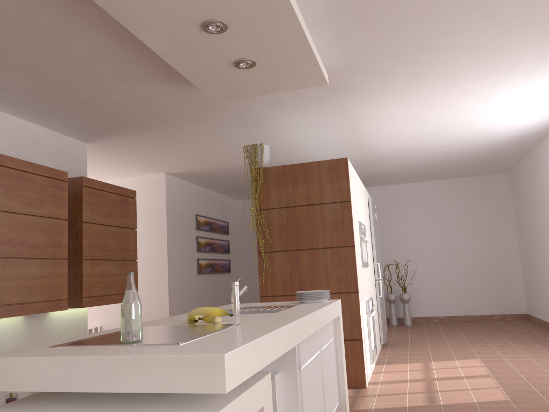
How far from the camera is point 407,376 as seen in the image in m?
4.34

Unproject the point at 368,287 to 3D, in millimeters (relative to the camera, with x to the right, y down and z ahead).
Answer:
(1007, 870, 5091)

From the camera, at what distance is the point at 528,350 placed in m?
5.28

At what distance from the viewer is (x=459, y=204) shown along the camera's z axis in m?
8.43

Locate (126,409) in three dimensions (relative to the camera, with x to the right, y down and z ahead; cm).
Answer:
(-42, 58, 135)

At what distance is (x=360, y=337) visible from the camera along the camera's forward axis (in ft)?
13.4

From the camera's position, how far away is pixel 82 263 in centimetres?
430

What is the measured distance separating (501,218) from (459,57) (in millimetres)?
5521

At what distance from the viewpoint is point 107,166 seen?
6147mm

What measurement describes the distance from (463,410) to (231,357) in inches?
103

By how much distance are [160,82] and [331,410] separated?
260 centimetres

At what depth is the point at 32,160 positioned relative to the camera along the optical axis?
4.33 metres

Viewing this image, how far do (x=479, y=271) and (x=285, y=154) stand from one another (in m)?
4.39

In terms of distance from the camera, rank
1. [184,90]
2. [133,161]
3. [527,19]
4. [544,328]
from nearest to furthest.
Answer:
[527,19]
[184,90]
[133,161]
[544,328]

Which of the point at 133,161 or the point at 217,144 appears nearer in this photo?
the point at 217,144

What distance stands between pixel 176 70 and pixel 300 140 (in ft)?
8.28

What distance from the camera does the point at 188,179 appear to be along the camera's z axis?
23.9 ft

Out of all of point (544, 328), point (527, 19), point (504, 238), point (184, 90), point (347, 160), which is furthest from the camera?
point (504, 238)

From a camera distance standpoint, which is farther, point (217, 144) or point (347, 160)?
point (217, 144)

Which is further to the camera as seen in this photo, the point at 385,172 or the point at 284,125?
the point at 385,172

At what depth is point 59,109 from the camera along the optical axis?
13.3 feet

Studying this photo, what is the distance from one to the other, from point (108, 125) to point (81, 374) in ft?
11.8

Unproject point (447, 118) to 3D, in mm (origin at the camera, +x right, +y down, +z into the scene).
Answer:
(1810, -915, 4961)
